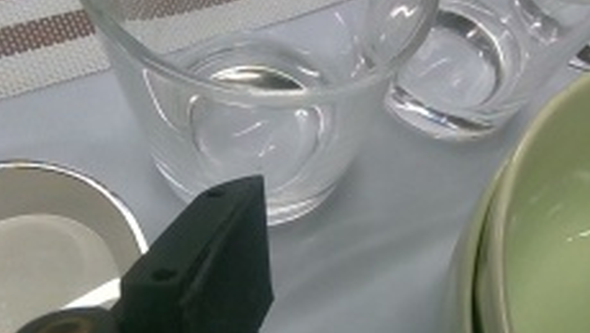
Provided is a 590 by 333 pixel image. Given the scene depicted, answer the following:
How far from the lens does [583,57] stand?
0.222 metres

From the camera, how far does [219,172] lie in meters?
0.143

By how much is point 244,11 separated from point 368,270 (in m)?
0.105

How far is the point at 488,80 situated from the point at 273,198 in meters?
0.100

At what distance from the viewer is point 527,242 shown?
150 millimetres

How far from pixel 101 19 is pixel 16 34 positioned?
0.111 meters

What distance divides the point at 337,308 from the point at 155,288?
0.359 ft

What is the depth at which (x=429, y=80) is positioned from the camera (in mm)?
206

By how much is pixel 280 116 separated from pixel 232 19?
11.0 cm

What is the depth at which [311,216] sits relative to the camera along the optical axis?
183 mm

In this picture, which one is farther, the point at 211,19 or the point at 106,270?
the point at 211,19

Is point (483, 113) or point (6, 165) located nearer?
point (6, 165)

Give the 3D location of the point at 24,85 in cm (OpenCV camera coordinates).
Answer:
(-8.4, -2.5, 19.2)

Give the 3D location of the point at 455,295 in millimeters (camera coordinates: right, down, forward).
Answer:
(35, 28, 116)

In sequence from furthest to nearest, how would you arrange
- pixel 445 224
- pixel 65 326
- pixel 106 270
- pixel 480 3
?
pixel 445 224
pixel 106 270
pixel 480 3
pixel 65 326

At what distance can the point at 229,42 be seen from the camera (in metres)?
0.204

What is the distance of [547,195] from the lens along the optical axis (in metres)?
0.140

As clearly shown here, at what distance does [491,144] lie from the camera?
0.201 m

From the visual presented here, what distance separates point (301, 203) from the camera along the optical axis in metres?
0.175

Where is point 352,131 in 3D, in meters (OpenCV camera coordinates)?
(0.015, -0.009, 0.138)

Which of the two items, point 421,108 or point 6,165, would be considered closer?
point 6,165

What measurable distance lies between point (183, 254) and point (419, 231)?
0.122 m

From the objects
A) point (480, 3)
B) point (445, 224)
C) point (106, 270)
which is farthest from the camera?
point (445, 224)
